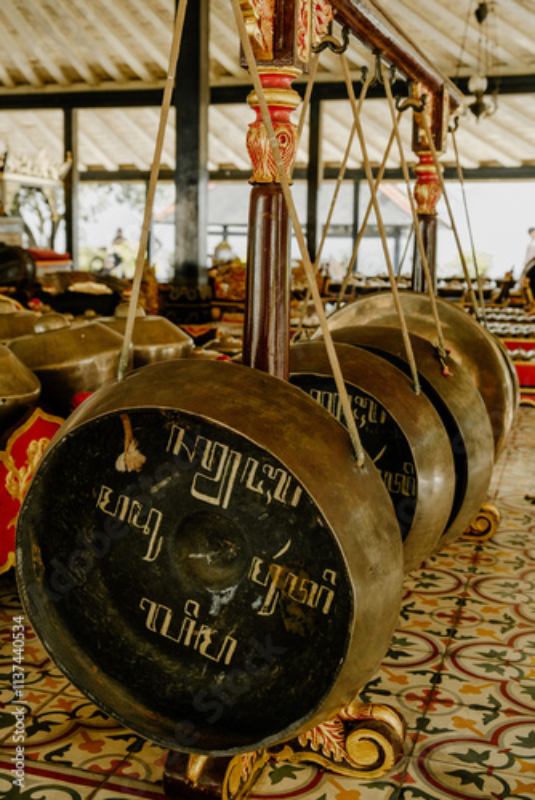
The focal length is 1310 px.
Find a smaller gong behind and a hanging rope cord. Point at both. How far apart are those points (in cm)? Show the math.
Smaller gong behind: pixel (390, 437), depth ≈ 315.9 cm
Hanging rope cord: pixel (382, 231), depth ≈ 293.6 cm
Gap across the image ≈ 47.2 cm
Depth gap = 315.9 − 293.6 = 22.3 cm
Total distance = √(gap across the image² + depth gap²) = √(47.2² + 22.3²) = 52.2 cm
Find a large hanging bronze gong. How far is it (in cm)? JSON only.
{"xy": [210, 556], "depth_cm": 252.1}
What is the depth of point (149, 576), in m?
2.553
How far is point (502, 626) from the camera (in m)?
3.598
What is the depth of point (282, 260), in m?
2.663
